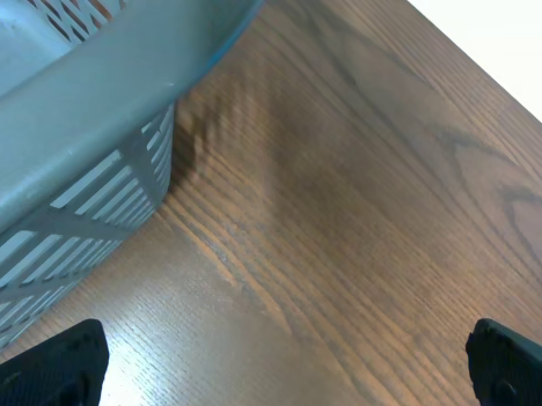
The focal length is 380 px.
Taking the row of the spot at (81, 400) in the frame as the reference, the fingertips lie above it.
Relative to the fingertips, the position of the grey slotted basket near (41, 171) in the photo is higher.
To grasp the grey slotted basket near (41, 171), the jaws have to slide left.
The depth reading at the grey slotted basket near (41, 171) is 0.079 metres.
